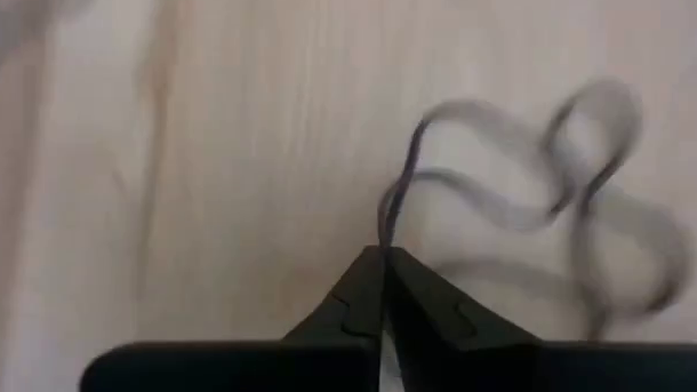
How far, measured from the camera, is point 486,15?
0.124 meters

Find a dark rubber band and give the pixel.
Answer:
(559,206)

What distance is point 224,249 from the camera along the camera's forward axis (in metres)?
0.127

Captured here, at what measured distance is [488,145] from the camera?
12.1cm

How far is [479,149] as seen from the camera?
122mm

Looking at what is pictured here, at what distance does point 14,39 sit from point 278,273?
0.130 m

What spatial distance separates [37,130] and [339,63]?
112 millimetres

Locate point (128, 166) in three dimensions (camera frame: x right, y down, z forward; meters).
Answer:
(-0.078, -0.010, 0.131)

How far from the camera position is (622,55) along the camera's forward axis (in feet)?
0.392

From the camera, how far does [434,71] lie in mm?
124

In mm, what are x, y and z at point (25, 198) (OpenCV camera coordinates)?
(-116, 1, 133)

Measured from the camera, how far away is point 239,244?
126 millimetres

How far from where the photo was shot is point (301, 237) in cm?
12.5

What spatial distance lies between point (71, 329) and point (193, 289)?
0.047 meters

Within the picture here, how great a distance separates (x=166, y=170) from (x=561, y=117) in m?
0.135
